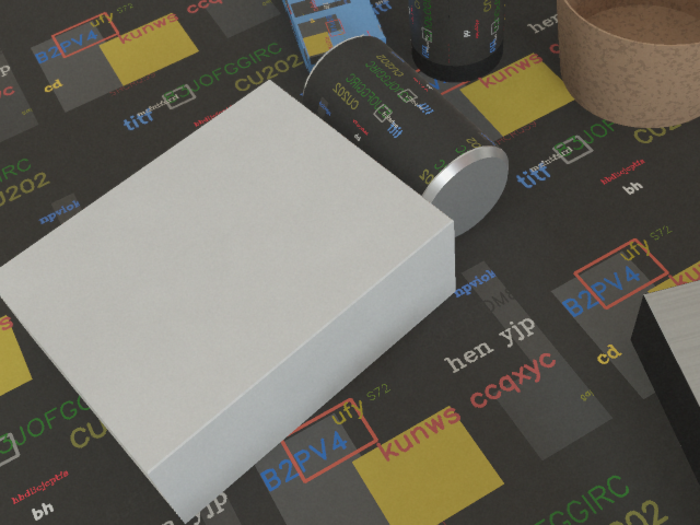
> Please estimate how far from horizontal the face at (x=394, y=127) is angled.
about 25°
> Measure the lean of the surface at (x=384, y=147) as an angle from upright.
about 45°
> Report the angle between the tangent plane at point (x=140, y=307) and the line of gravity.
about 90°
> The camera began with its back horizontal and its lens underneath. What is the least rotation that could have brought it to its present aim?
about 35°
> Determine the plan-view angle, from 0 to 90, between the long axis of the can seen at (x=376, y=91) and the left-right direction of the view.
about 56°
